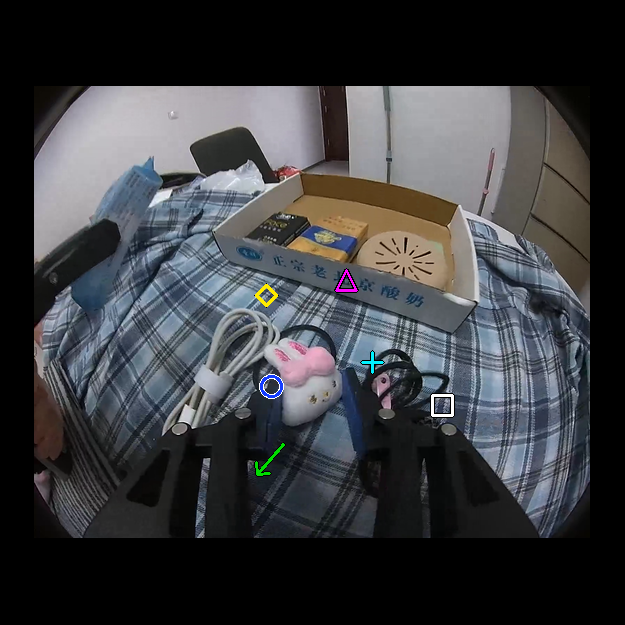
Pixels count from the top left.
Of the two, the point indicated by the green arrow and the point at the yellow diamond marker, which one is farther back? The point at the yellow diamond marker.
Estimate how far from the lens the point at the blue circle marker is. ~9.7 cm.
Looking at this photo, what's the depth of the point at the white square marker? ~11.3 cm.
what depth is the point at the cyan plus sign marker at ~13.9 cm.
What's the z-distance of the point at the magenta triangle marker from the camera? ~15.6 cm.
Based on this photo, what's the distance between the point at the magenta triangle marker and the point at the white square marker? ~11.3 cm.
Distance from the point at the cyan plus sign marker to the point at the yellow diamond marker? ~10.5 cm.
